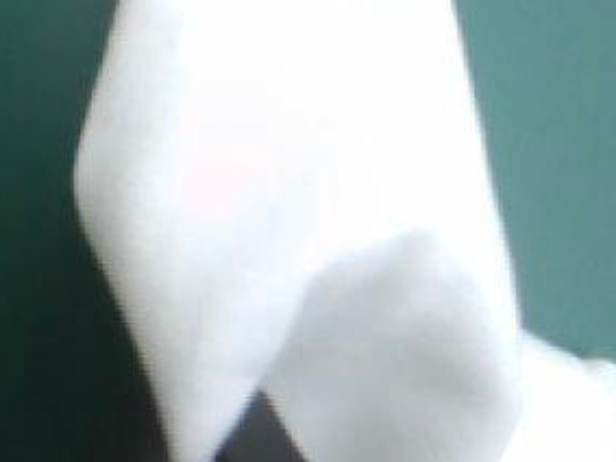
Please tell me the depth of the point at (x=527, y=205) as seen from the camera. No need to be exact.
Approx. 17 cm
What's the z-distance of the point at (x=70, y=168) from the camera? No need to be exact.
Approx. 16 cm
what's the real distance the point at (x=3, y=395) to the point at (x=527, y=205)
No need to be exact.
Approx. 8 cm
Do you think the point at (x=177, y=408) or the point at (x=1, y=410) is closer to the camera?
The point at (x=177, y=408)
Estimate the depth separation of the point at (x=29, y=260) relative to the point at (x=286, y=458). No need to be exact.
Approx. 6 cm
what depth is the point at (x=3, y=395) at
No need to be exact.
Approx. 16 cm
